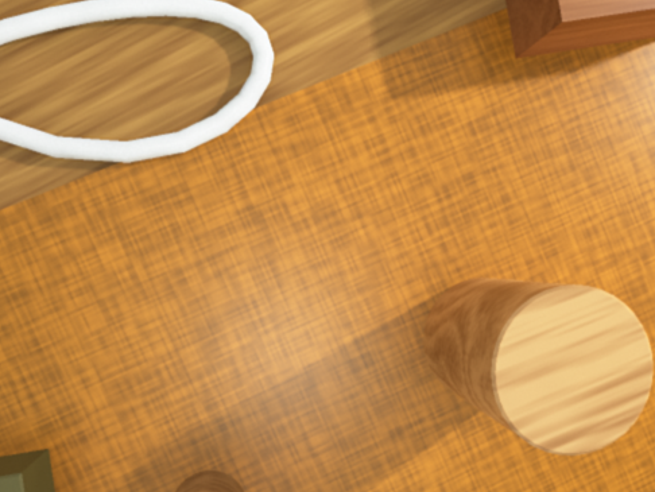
| the cylinder at (542,360) distance to camera | 17.7 centimetres |
| depth at the surface at (92,321) | 24.1 centimetres |
| depth at the surface at (468,62) | 25.5 centimetres |
| camera range to the surface at (647,317) | 25.9 centimetres |
| the surface at (124,421) z distance from camera | 24.2 centimetres |
| the surface at (446,402) depth estimate | 25.2 centimetres |
| the surface at (448,16) distance to camera | 25.6 centimetres |
| the surface at (496,205) range from camera | 25.5 centimetres |
